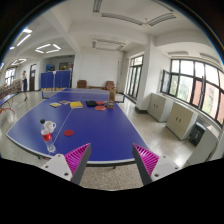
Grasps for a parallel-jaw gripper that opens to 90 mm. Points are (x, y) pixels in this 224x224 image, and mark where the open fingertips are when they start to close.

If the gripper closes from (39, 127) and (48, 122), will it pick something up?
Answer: Yes

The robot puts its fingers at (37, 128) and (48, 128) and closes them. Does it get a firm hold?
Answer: No

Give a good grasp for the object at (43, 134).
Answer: [[37, 125], [49, 124]]

